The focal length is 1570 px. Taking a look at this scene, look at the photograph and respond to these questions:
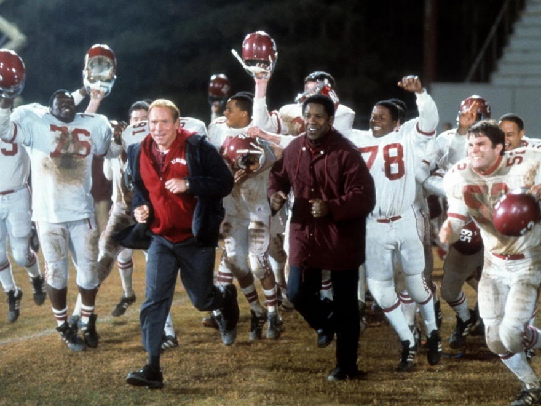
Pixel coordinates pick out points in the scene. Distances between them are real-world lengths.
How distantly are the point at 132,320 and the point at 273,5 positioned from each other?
91.0 feet

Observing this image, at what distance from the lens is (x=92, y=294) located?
537 inches

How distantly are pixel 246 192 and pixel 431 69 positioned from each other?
2378 cm

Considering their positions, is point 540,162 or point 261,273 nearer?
point 540,162

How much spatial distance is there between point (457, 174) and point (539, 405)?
1593mm

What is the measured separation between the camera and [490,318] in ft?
33.3

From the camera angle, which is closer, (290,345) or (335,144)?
(335,144)

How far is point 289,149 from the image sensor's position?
1135 centimetres

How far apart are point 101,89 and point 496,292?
16.0 feet

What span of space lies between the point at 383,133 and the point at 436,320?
2371mm

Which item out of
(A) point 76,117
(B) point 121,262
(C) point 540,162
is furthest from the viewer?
(B) point 121,262

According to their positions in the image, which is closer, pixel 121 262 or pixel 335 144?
pixel 335 144

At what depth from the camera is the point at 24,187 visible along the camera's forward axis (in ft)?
52.8

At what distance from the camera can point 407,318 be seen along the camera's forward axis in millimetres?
13054

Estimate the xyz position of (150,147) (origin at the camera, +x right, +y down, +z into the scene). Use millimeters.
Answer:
(-849, -389, 11108)

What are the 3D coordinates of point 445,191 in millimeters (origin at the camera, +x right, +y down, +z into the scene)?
(1183, -81, 10616)

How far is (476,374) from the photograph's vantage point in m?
11.7

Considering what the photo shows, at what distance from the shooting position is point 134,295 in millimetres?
16574

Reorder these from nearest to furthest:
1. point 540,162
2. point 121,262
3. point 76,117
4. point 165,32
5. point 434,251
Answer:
point 540,162
point 76,117
point 121,262
point 434,251
point 165,32

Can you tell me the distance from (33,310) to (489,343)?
777 centimetres

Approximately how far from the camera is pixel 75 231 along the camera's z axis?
13.4m

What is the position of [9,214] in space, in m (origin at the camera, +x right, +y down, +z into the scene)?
(-2.62, 0.12, 15.79)

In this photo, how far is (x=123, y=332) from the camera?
14573 mm
